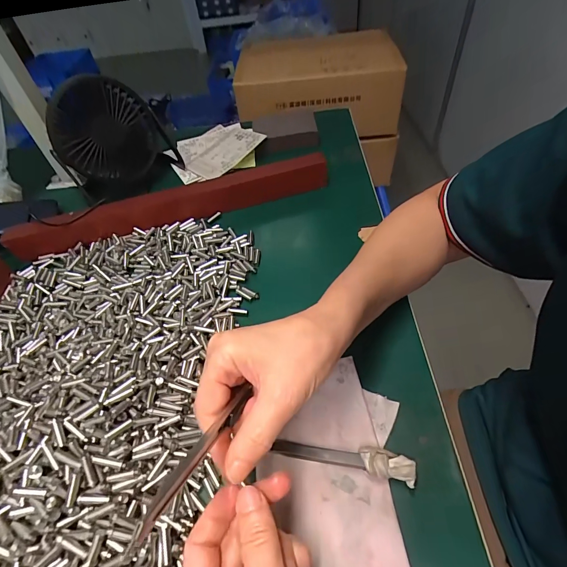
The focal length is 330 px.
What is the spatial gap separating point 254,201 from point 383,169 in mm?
705

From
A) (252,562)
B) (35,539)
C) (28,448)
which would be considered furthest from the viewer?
(28,448)

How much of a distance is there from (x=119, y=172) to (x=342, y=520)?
46.9cm

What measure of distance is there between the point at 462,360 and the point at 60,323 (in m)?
0.495

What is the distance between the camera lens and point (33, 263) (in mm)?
400

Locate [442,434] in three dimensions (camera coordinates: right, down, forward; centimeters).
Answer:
(11.4, 10.8, 23.9)

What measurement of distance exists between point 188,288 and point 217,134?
0.318 meters

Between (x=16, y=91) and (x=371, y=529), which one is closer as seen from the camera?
(x=371, y=529)

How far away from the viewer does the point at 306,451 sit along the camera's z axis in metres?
0.237

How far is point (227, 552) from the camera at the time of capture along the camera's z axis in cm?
17.8

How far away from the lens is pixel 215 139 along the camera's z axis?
0.533 metres

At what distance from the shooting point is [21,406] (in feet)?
0.889

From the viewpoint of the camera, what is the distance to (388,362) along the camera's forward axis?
276mm

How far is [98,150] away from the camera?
0.425 m

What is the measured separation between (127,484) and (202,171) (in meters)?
0.396

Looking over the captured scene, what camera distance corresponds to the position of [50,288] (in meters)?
0.373

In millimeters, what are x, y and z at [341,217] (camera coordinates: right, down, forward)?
(79, -90, 454)

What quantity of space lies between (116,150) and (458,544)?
1.751 feet

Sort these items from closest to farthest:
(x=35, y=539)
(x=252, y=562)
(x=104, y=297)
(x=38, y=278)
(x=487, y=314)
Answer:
(x=252, y=562) < (x=35, y=539) < (x=104, y=297) < (x=38, y=278) < (x=487, y=314)

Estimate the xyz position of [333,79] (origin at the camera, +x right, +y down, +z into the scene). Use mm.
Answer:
(115, -472, 770)

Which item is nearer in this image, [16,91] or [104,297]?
[104,297]

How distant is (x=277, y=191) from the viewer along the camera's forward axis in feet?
1.395

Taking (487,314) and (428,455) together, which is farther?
(487,314)
